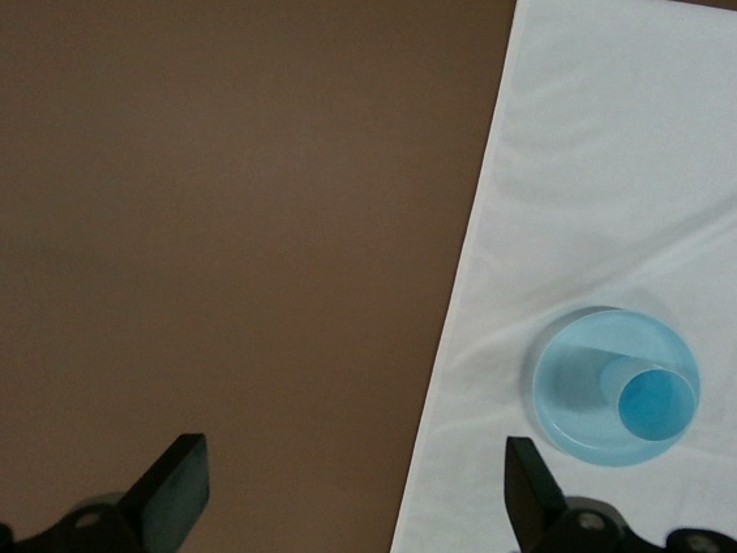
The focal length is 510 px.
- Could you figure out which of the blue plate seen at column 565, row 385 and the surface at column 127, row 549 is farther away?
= blue plate seen at column 565, row 385
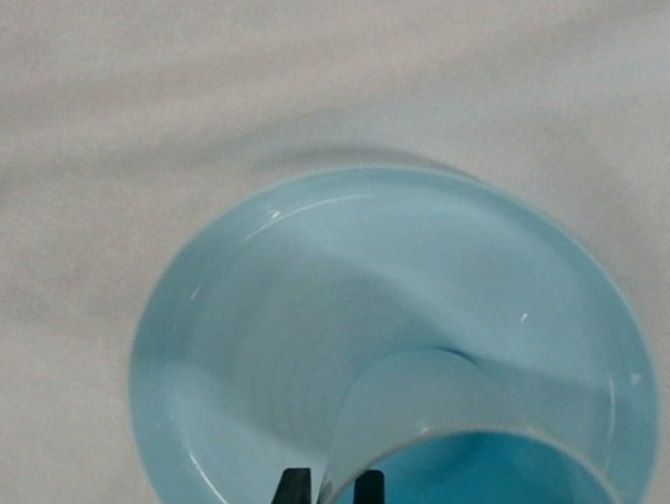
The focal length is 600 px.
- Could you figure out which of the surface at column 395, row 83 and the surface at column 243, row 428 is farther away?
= surface at column 243, row 428
